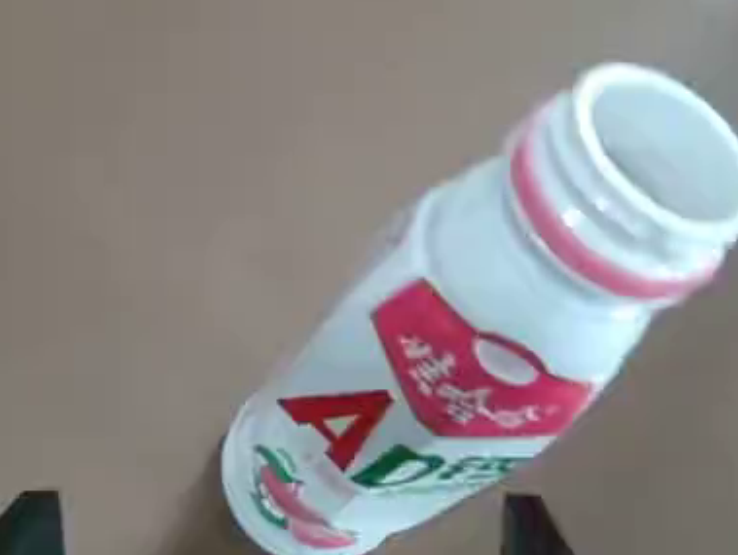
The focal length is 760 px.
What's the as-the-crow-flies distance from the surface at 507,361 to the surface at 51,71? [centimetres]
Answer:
I'd say 26.3 centimeters.
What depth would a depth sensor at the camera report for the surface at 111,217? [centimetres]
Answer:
The depth is 30.0 centimeters.
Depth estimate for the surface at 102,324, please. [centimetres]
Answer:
Somewhere near 27.8 centimeters.
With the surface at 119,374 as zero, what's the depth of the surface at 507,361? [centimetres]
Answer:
Around -12.2 centimeters, I think.
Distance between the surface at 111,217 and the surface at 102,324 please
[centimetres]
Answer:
4.8 centimeters
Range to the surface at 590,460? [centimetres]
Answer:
It's about 33.1 centimeters away.
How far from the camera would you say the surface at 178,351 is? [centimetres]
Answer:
The camera is 28.4 centimeters from the surface at 178,351.
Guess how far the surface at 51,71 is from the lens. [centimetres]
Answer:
About 32.3 centimeters from the camera.
